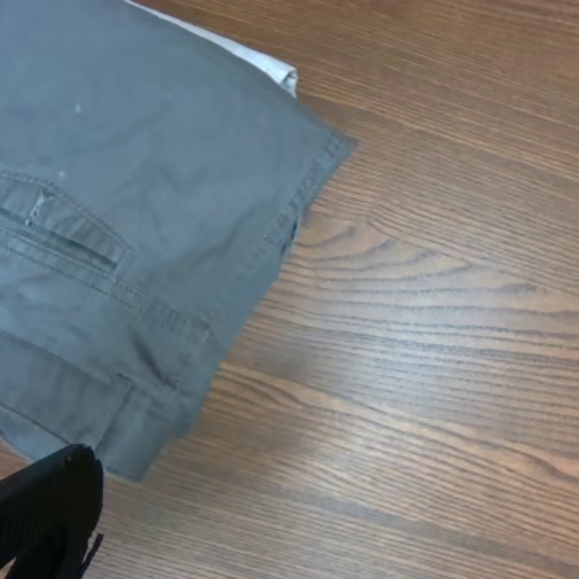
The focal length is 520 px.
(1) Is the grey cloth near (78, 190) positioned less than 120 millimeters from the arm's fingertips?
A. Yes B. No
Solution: B
